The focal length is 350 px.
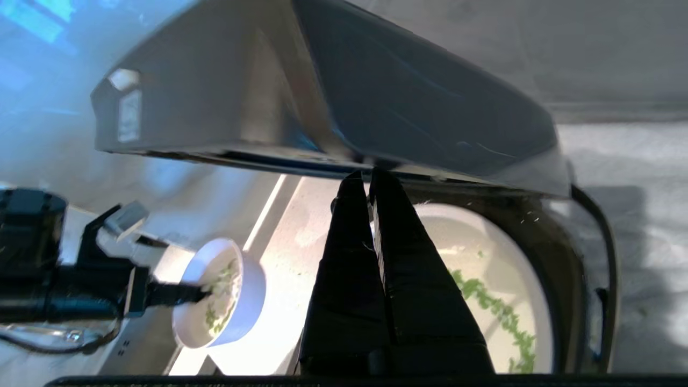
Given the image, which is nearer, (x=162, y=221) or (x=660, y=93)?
(x=660, y=93)

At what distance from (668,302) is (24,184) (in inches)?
31.40

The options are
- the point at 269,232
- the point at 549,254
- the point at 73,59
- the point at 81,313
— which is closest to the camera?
the point at 549,254

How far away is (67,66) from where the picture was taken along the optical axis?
0.519 m

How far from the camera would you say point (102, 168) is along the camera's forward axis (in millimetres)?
570

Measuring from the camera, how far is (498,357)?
30.9 cm

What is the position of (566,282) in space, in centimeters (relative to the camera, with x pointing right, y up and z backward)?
(16.8, -6.6, -25.9)

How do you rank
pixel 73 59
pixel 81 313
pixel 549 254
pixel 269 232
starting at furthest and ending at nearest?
1. pixel 269 232
2. pixel 73 59
3. pixel 81 313
4. pixel 549 254

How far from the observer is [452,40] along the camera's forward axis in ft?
1.307

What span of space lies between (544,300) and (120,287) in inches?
16.00

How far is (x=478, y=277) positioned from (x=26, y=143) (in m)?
0.642

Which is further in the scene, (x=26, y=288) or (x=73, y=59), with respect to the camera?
(x=73, y=59)

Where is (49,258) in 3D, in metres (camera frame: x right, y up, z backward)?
(-0.297, -0.063, -0.343)

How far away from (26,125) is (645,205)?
79.2cm

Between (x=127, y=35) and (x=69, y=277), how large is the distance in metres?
0.415

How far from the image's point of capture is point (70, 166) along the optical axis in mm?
541

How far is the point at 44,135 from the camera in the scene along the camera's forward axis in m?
0.515

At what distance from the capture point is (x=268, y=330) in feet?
2.002

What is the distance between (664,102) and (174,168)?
70.7 cm

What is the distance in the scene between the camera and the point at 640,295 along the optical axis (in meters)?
0.318

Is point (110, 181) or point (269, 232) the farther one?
point (269, 232)

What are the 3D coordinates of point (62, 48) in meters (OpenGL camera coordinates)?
(-0.423, 0.221, -0.512)

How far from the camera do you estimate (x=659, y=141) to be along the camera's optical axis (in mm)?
354
